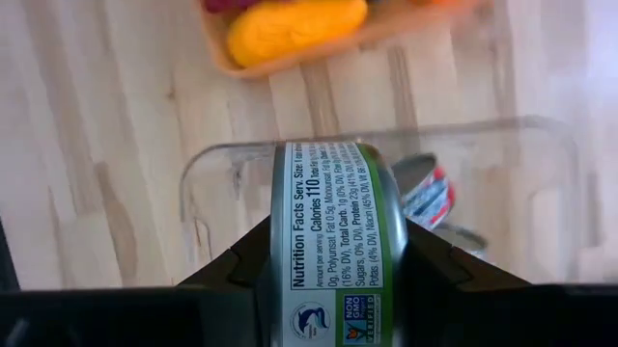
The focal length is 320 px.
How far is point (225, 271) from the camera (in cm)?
6.3
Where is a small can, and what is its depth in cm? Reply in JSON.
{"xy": [426, 186], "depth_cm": 22.5}
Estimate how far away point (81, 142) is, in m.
0.294
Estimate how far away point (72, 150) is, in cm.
29.4
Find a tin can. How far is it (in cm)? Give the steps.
Position in the image: (338, 221)
Opposite edges: (270, 244), (405, 244)
Size in pixels = 405 - 270 = 135 px
Real size ~ 3.2 cm
Depth = focal length * real size / size in pixels = 320 * 3.2 / 135 = 7.6 cm
